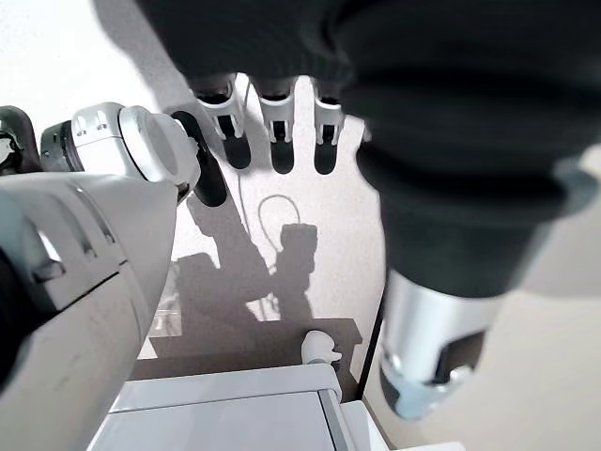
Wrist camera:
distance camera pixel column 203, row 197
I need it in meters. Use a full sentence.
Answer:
Pixel column 203, row 197 has a depth from the camera of 0.627m.
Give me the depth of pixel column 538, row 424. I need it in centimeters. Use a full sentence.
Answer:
Pixel column 538, row 424 sits 41.9cm from the camera.
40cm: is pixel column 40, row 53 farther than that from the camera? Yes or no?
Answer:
Yes.
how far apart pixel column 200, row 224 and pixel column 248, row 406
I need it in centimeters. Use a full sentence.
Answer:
Measured point to point, pixel column 200, row 224 and pixel column 248, row 406 are 40.6cm apart.
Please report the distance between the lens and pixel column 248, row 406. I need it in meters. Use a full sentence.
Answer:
Measured from the camera, pixel column 248, row 406 is 0.586m away.
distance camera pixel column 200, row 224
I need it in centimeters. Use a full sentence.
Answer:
The camera sees pixel column 200, row 224 at a depth of 66.8cm.
